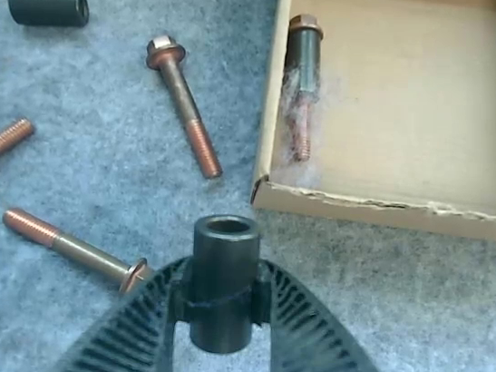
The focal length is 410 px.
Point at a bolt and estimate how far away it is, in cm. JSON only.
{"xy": [166, 53], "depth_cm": 20.4}
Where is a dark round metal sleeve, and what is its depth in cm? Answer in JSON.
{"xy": [33, 5], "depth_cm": 20.4}
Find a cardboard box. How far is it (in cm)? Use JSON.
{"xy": [420, 133], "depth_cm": 21.5}
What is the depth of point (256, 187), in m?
0.164
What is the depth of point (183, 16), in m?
0.225
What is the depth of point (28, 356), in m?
0.178
